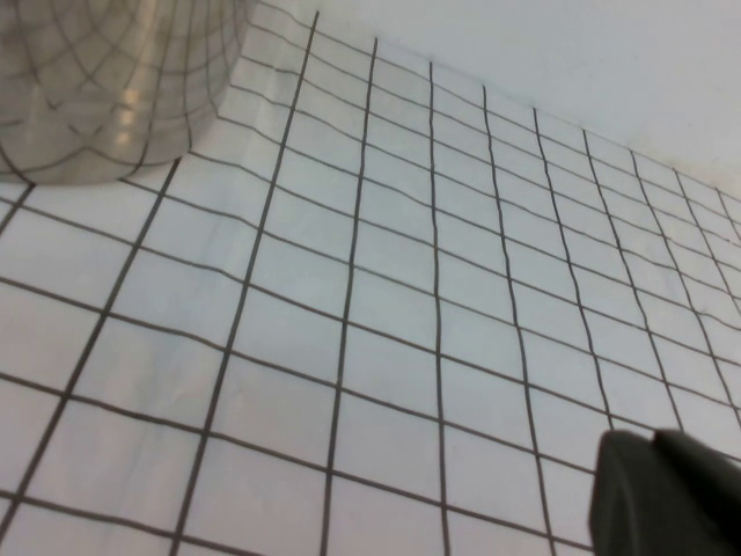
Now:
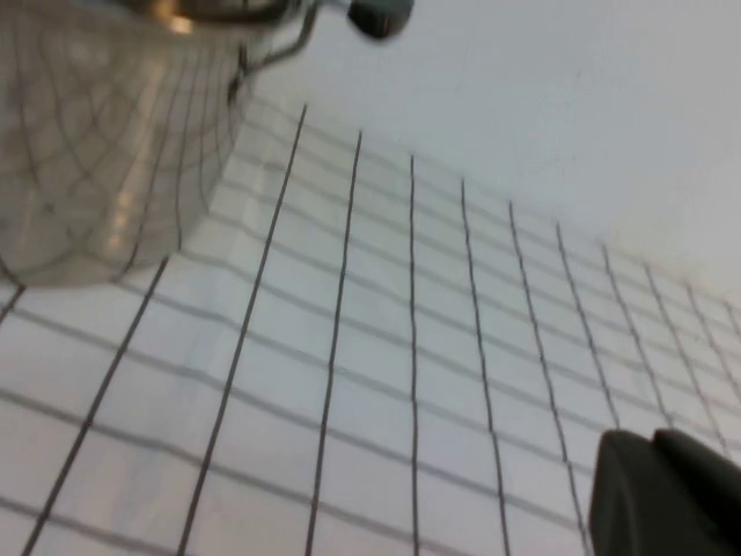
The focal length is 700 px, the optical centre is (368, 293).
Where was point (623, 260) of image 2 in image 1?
[652, 165]
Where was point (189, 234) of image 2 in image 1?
[200, 136]
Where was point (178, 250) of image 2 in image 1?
[190, 151]
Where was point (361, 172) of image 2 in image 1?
[377, 77]
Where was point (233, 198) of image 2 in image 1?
[245, 102]
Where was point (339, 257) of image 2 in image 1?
[357, 160]
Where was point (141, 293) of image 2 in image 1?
[154, 192]
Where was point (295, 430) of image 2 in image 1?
[317, 321]
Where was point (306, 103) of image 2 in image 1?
[318, 9]
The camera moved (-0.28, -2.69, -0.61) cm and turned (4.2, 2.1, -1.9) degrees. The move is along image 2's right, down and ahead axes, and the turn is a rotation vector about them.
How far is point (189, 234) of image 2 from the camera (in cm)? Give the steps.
Same point in image 1: (200, 136)
Lens distortion: small
Without the rotation = (200, 136) rotated by (-4.2, -2.1, 1.9) degrees = (180, 182)
Disparity in y = 182 - 234 = -52 px
Pixels from centre = 182 - 293 = -111 px
Depth = (focal length * move down - pixels from centre * move ahead) / disparity = (700 * (-2.69) - (-111) * (-0.61)) / (-52) = (-1883 - 67.71) / (-52) = -1950.71 / (-52) = 37.5 cm
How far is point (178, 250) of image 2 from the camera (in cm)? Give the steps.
Same point in image 1: (190, 151)
Lens distortion: small
Without the rotation = (190, 151) rotated by (-4.2, -2.1, 1.9) degrees = (169, 196)
Disparity in y = 196 - 250 = -54 px
Pixels from centre = 196 - 293 = -97 px
Depth = (focal length * move down - pixels from centre * move ahead) / disparity = (700 * (-2.69) - (-97) * (-0.61)) / (-54) = (-1883 - 59.17) / (-54) = -1942.17 / (-54) = 36.0 cm
